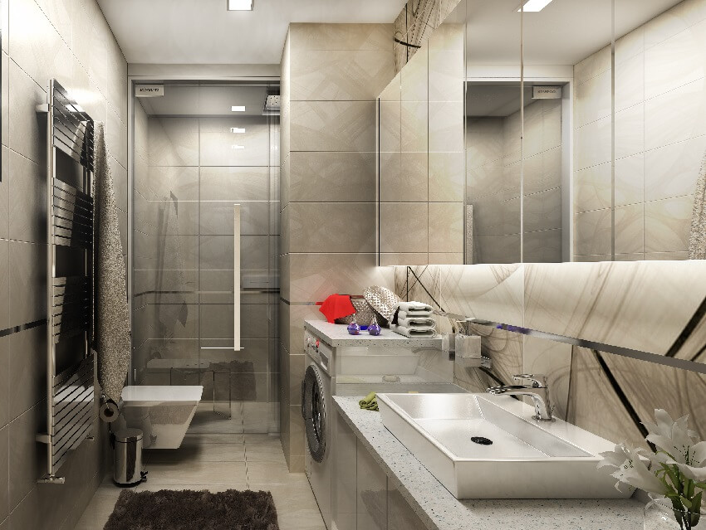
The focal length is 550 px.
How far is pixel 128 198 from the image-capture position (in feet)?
13.1

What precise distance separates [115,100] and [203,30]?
2.50 ft

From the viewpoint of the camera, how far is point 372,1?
10.3 feet

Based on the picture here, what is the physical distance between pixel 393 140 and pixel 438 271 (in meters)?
0.90

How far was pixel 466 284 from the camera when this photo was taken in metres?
2.30

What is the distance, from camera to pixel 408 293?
10.3 feet

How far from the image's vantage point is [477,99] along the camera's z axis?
2.01 m

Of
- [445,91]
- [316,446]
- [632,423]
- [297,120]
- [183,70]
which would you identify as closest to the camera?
[632,423]

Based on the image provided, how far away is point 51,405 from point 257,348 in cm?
214

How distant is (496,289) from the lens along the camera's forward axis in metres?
2.03

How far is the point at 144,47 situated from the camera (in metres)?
3.77

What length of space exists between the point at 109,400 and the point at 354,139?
2056 mm

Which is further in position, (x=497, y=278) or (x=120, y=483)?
(x=120, y=483)

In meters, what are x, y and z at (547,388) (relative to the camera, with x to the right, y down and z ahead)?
(0.57, 0.36, 1.61)

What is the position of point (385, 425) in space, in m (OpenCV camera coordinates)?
(0.11, 0.54, 1.85)

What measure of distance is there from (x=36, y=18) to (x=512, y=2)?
178 cm

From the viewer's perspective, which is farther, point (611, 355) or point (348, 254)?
point (348, 254)

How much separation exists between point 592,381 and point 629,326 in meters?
0.24

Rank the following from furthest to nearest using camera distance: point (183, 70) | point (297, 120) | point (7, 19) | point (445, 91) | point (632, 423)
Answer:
1. point (183, 70)
2. point (297, 120)
3. point (445, 91)
4. point (7, 19)
5. point (632, 423)

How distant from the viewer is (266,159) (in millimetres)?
4211

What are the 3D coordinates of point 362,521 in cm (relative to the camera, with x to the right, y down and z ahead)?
(3, 90, 193)

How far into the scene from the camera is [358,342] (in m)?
2.50

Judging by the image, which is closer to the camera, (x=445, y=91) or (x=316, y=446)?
(x=445, y=91)
